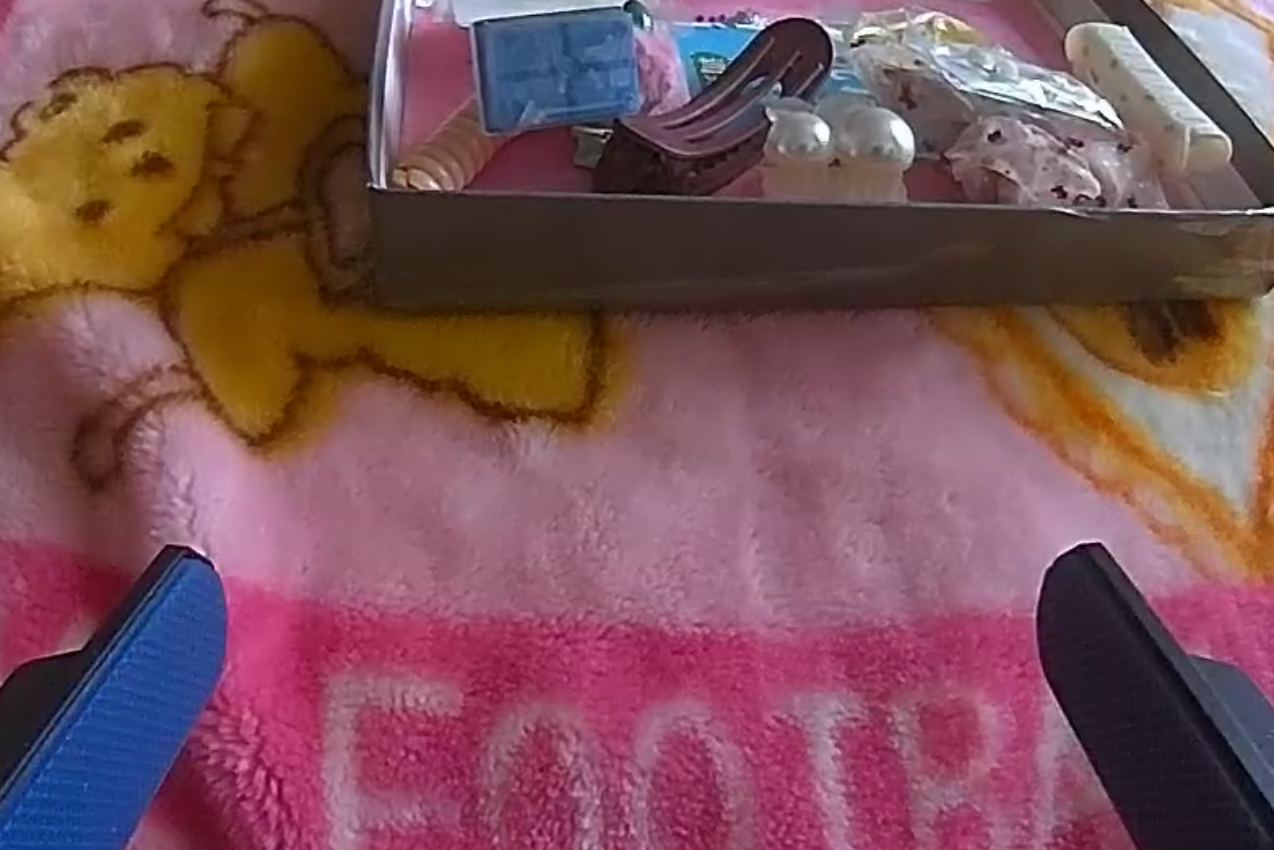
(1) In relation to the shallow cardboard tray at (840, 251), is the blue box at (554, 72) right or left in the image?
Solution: left
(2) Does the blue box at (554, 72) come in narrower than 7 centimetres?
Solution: yes
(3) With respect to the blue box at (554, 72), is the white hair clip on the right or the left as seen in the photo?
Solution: right
